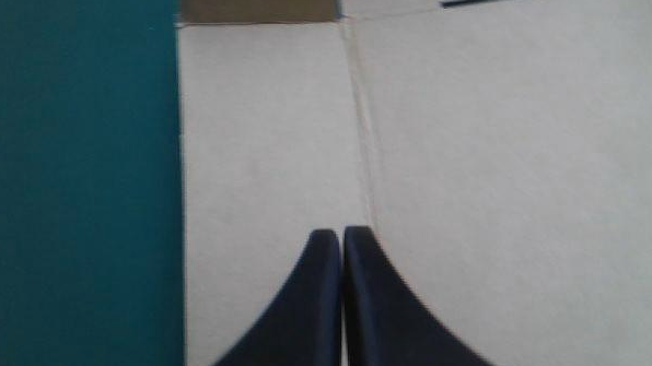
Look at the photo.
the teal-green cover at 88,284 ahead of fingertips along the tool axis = 14.6 centimetres
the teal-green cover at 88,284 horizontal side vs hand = Left
